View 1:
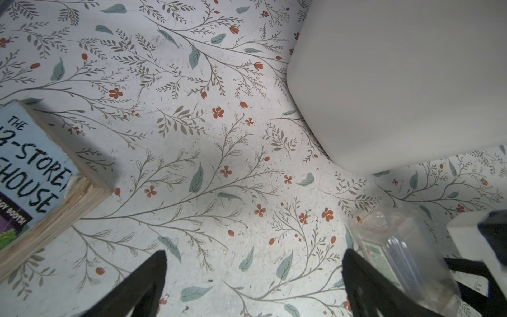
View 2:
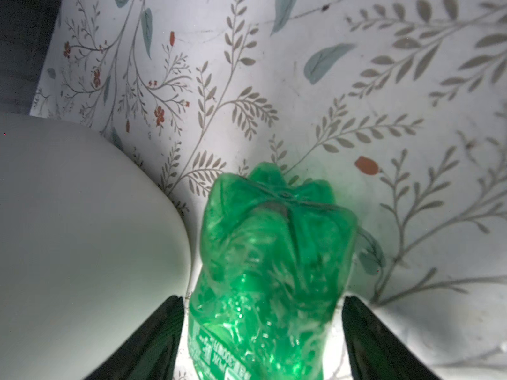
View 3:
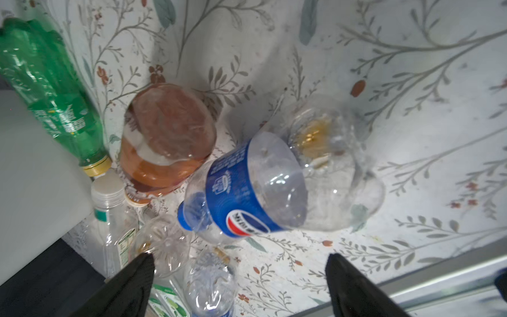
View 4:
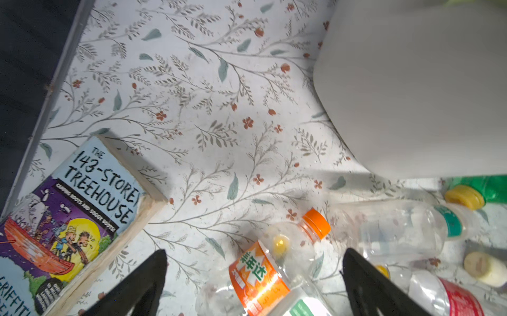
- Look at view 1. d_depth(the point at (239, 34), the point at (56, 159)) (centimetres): 13.1
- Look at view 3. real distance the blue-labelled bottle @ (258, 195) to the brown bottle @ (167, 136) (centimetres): 6.3
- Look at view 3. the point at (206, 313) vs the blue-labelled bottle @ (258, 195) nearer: blue-labelled bottle @ (258, 195)
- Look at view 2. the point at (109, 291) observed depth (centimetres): 10.5
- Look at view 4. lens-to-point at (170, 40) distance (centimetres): 28.7
